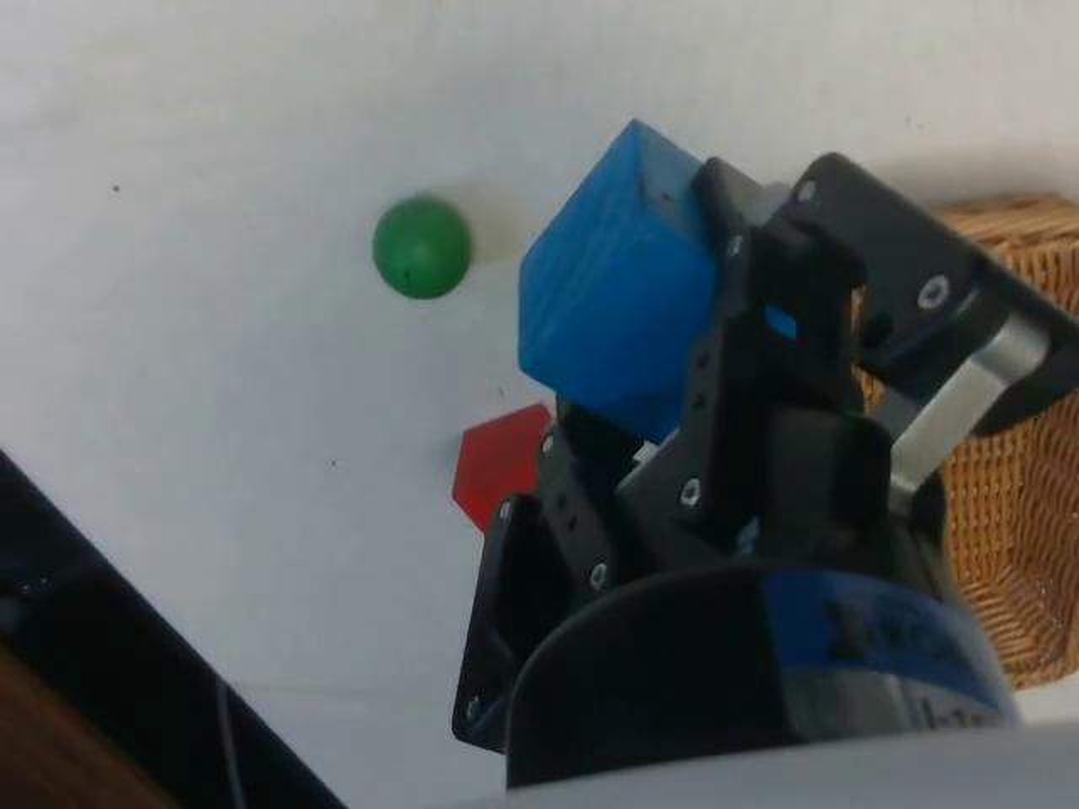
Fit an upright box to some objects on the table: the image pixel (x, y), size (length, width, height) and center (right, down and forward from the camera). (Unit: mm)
- green ball: [422, 246], [37, 37, 41], [-49, -74, 448] mm

